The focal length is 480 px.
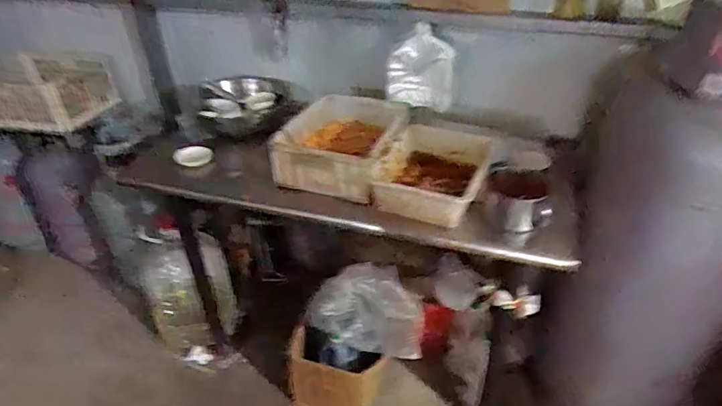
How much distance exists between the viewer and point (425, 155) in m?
1.231

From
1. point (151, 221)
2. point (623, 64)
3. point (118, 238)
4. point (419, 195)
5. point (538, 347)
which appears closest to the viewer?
point (419, 195)

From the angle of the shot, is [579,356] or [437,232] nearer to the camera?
[437,232]

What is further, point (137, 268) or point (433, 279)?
point (137, 268)

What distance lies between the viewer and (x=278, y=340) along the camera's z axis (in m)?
1.524

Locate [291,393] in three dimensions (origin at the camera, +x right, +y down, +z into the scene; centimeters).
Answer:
(-20.6, 56.0, 142.3)

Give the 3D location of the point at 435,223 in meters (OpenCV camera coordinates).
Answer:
(0.159, 0.044, 1.036)

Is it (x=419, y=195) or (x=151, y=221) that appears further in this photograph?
(x=151, y=221)

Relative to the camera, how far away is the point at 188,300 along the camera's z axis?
1.590 metres

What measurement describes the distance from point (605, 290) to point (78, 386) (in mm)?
1584

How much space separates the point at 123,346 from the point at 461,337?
109.2cm

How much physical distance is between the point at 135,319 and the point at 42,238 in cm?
56.3

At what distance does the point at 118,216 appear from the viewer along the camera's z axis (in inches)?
62.47

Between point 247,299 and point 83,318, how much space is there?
580mm

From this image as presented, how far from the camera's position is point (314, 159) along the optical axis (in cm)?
108.4

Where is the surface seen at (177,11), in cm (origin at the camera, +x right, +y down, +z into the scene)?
(-58.6, -60.9, 154.2)

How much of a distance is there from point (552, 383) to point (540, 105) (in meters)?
0.741

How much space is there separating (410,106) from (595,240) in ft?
1.921

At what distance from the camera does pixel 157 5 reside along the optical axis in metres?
1.542

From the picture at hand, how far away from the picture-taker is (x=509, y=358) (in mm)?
1358

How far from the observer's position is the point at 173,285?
1.595 meters

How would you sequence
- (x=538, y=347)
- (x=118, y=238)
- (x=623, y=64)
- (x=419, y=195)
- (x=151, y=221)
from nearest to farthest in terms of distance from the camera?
(x=419, y=195) → (x=623, y=64) → (x=538, y=347) → (x=151, y=221) → (x=118, y=238)

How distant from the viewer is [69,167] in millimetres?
1680
